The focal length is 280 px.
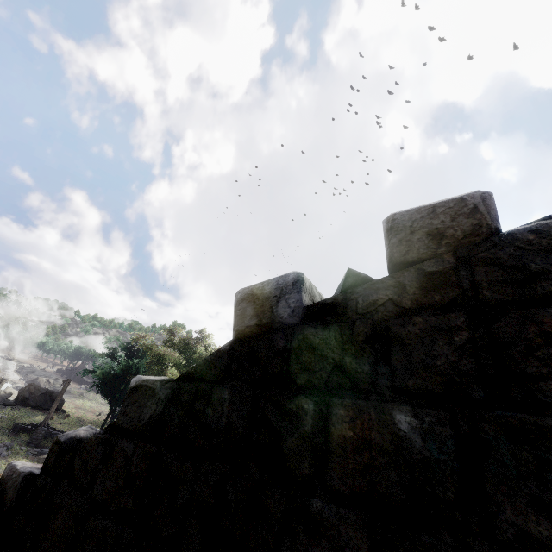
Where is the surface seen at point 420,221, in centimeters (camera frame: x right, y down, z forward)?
(94, -36, 180)

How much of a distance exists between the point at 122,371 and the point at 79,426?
827 cm

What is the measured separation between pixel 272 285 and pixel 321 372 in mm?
817

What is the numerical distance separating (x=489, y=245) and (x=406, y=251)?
429 mm

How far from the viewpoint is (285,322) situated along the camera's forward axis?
2045mm

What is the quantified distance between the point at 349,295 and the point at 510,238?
925 millimetres

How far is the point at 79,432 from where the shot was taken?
300cm

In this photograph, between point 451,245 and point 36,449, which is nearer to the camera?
point 451,245

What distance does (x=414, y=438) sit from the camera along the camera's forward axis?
1.28 m

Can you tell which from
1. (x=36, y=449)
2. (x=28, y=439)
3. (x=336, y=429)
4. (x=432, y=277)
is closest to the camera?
(x=336, y=429)

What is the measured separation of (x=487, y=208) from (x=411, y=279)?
59 centimetres

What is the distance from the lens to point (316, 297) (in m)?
2.30

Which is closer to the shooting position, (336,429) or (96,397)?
(336,429)

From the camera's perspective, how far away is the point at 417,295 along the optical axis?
1626 millimetres

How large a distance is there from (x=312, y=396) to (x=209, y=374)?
37.0 inches

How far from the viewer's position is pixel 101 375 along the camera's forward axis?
103 ft

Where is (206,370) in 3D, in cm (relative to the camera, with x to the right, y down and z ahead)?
(-57, 77, 225)

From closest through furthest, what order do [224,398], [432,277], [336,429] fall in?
1. [336,429]
2. [432,277]
3. [224,398]

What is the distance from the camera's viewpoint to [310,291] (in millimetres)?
2215

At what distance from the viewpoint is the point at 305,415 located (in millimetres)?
1622

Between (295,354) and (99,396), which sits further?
(99,396)

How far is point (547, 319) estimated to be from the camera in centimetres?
124

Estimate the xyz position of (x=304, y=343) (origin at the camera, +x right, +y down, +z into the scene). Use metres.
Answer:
(0.19, 0.46, 1.88)
